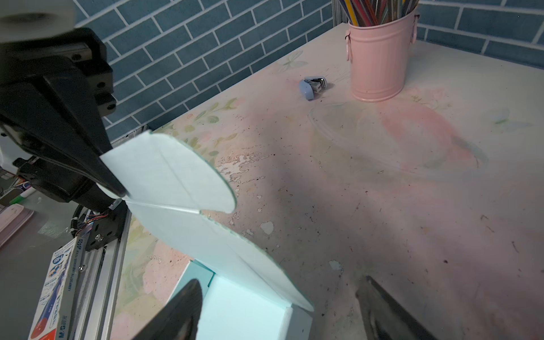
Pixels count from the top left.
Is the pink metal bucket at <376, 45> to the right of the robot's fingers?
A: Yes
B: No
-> A
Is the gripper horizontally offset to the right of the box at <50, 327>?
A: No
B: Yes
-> B
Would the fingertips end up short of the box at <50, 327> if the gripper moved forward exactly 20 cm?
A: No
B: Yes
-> A
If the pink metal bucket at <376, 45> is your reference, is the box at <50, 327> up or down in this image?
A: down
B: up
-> A
